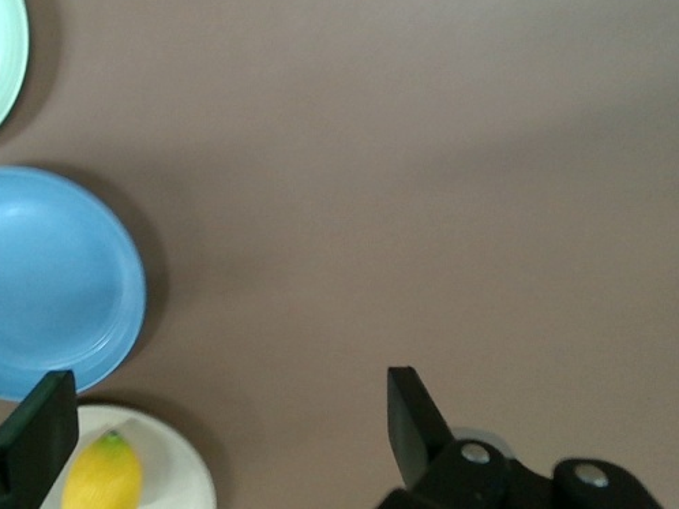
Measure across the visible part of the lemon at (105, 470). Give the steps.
True size ≈ 6.2 cm
Edges: (70, 470), (142, 470)
Size in the image = 142 - 70 = 72 px
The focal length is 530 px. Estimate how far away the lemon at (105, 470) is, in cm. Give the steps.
Distance = focal length · true size / size in the image = 530 · 6.2 / 72 = 45.6 cm
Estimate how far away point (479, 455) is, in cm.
10.3
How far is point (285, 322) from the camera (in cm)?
45.2
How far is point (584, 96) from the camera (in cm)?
41.1
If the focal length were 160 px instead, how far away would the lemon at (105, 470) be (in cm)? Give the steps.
Distance = focal length · true size / size in the image = 160 · 6.2 / 72 = 13.8 cm
